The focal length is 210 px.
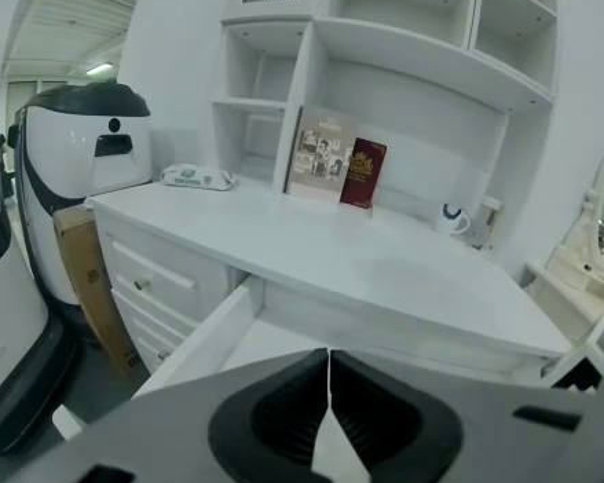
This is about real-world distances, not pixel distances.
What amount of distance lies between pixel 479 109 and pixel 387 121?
35.5 cm

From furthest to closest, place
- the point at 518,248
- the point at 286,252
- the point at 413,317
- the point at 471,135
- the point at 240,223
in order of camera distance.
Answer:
the point at 471,135 > the point at 518,248 > the point at 240,223 > the point at 286,252 > the point at 413,317

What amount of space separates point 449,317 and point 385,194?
59.4 centimetres

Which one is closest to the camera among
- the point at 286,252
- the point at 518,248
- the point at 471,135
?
the point at 286,252

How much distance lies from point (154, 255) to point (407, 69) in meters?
0.87

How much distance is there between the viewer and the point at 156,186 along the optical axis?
1.640 feet

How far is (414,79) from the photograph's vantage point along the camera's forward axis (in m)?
0.56

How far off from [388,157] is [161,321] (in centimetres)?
84.9

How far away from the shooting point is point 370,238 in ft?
1.41

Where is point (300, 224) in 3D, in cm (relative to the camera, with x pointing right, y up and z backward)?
(-0.3, 3.4, -42.7)

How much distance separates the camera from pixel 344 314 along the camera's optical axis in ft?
1.06

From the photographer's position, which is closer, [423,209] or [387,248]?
[387,248]

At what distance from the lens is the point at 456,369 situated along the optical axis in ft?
0.92

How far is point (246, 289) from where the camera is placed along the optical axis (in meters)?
0.29

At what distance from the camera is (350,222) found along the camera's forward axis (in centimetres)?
50.9

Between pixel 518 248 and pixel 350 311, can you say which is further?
pixel 518 248

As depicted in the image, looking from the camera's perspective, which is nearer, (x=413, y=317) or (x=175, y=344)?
(x=413, y=317)

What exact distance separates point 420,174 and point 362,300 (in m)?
0.66

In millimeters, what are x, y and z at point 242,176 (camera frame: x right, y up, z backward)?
(-223, 241, -756)

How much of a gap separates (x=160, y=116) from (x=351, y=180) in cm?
112.0

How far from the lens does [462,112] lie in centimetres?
54.3

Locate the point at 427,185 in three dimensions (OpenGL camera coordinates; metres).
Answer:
(0.464, 0.216, -0.681)

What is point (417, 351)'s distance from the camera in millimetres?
305
